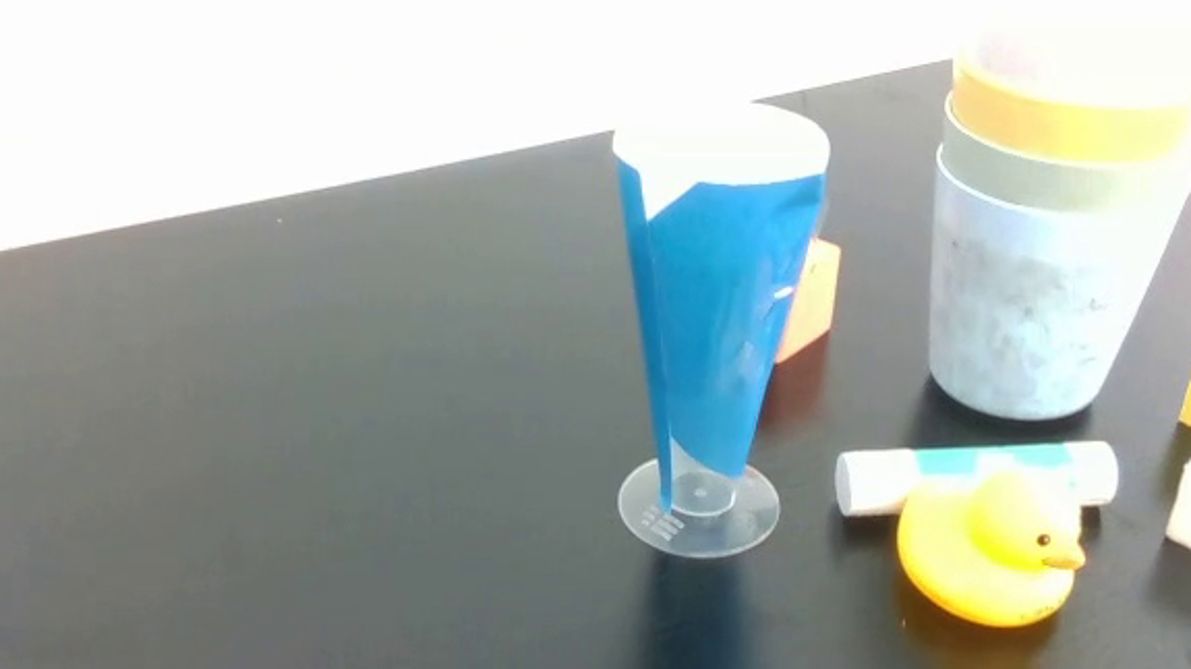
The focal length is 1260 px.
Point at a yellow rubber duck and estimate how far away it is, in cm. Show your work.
Position in the image: (995, 554)
Edges: (902, 558), (1078, 542)
Size in pixels = √((1078 - 902)² + (558 - 542)²) = 177 px
Actual size ≈ 4.8 cm
Distance from the camera = focal length · actual size / size in pixels = 1260 · 4.8 / 177 = 34.2 cm
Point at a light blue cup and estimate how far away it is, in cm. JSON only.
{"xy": [721, 187], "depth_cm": 32.5}
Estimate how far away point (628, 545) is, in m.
0.397
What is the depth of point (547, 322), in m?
0.515
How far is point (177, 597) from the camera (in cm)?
37.7
